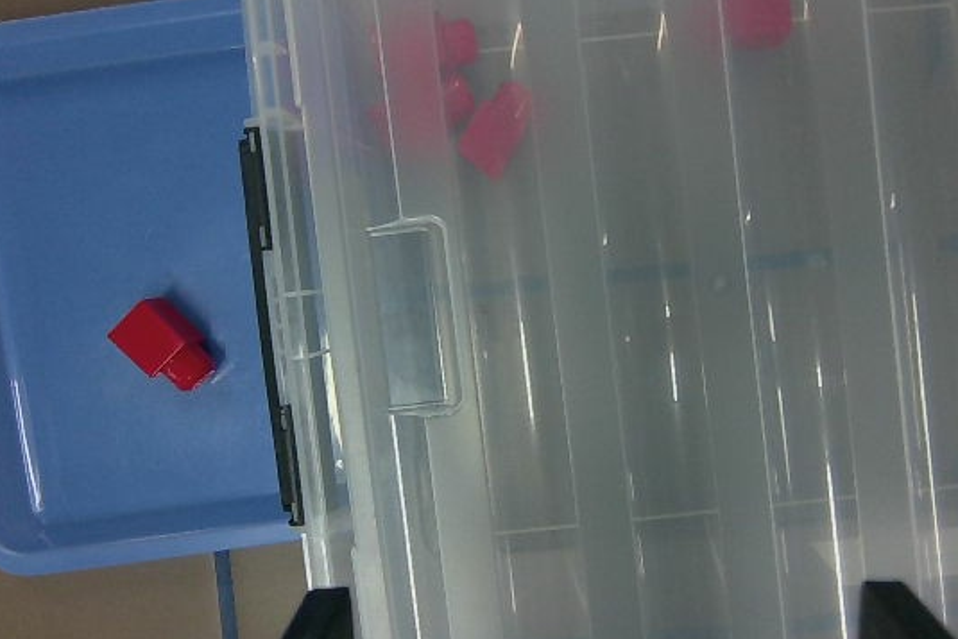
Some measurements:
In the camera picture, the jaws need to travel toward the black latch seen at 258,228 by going up.
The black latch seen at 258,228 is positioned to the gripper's left.
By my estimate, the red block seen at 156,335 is 49.2 centimeters from the camera.
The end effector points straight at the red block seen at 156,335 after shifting 24.0 centimeters to the left and 0.1 centimeters up.
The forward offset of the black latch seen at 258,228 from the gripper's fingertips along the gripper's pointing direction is 18.9 centimeters.
